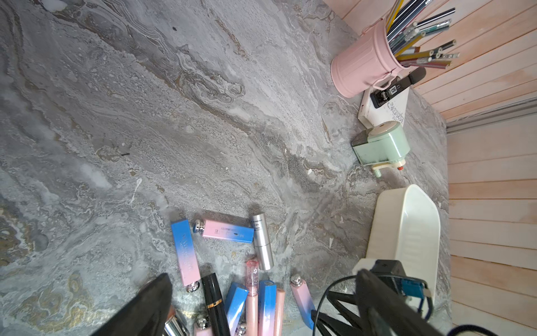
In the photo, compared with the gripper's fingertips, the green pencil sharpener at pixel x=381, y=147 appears higher.
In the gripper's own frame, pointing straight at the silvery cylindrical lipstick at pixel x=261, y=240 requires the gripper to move down.
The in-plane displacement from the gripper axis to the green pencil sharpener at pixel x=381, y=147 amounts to 0.222 meters right and 0.034 meters down.
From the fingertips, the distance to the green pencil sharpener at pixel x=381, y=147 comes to 0.354 meters.
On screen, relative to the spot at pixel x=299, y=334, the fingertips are higher.
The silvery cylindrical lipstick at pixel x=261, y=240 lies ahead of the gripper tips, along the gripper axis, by 0.132 meters.
